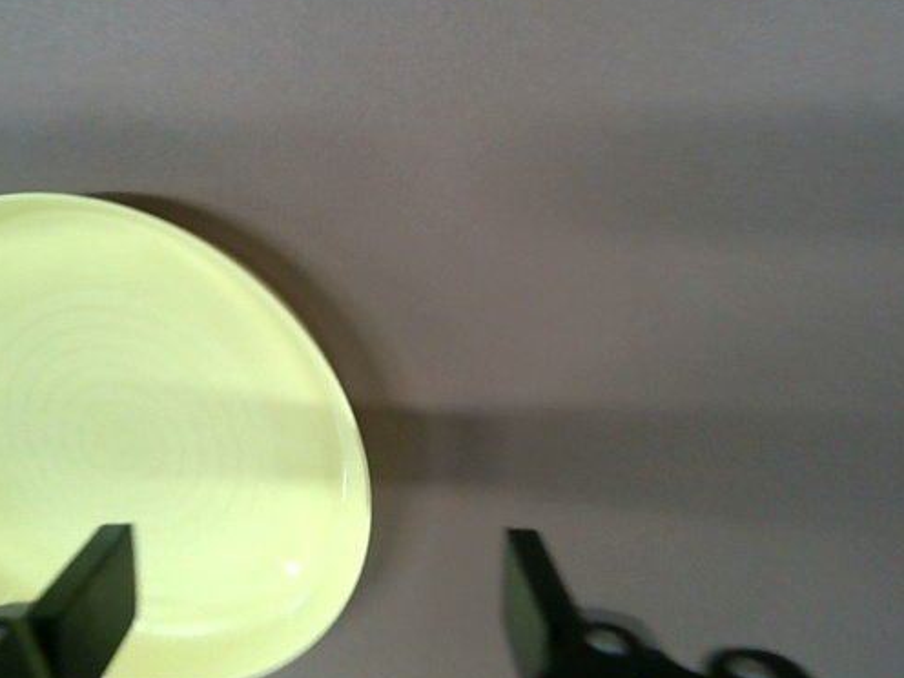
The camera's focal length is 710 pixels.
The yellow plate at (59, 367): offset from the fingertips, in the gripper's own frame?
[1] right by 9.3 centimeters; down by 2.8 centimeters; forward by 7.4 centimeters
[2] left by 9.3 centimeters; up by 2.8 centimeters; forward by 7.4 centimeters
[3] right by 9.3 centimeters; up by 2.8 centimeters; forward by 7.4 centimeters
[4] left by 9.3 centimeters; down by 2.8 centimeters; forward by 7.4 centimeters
2
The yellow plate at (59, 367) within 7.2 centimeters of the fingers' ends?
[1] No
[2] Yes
1
